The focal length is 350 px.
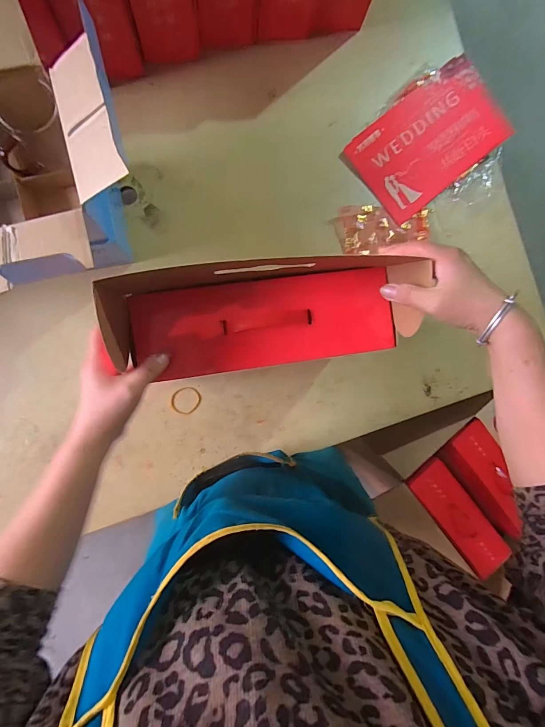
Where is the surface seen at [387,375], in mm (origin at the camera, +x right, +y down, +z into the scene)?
(246, 25, 749)

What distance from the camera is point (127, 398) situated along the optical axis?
0.37 m

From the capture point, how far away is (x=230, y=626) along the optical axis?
0.21m

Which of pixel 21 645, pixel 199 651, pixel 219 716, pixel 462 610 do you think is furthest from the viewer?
pixel 21 645

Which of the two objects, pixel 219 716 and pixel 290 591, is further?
pixel 290 591

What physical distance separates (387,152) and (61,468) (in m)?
0.82

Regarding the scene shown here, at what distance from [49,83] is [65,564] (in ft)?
2.00

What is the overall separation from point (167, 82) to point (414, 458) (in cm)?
98.6

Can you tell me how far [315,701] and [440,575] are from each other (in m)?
0.14

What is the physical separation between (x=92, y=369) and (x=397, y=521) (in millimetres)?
808

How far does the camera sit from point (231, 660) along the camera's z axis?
0.630 ft

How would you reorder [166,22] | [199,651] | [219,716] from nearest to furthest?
[219,716] → [199,651] → [166,22]

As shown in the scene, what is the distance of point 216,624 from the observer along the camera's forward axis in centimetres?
21.6

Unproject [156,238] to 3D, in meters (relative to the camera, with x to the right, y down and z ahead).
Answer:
(-0.233, -0.252, 0.702)

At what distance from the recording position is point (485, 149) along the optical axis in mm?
763

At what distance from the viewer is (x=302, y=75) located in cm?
74.6

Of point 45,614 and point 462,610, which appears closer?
point 462,610

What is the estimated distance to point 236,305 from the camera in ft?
1.43

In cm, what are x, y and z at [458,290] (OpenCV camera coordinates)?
(18.3, -7.1, 34.4)

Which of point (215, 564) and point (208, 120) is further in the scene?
point (208, 120)

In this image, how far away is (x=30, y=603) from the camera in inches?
12.09

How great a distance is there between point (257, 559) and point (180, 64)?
87.9 centimetres

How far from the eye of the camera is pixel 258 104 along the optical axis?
72.4 centimetres
